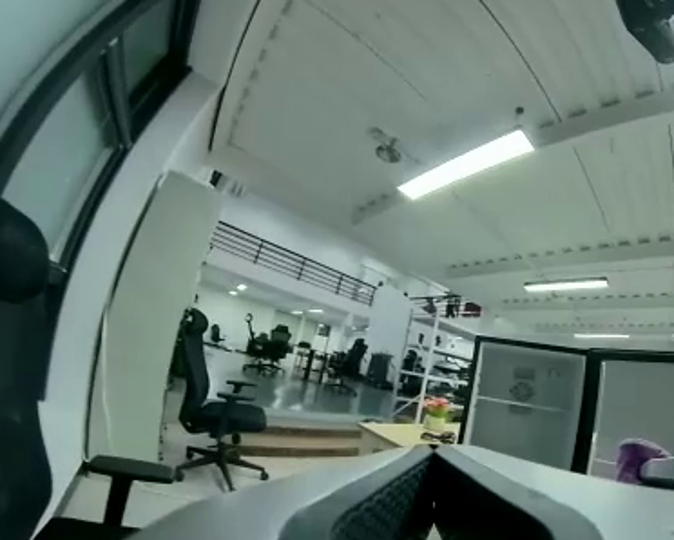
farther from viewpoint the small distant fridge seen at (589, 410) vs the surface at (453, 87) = surface at (453, 87)
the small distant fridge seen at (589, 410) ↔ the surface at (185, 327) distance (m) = 2.12
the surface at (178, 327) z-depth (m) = 1.62
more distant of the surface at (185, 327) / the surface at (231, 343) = surface at (231, 343)
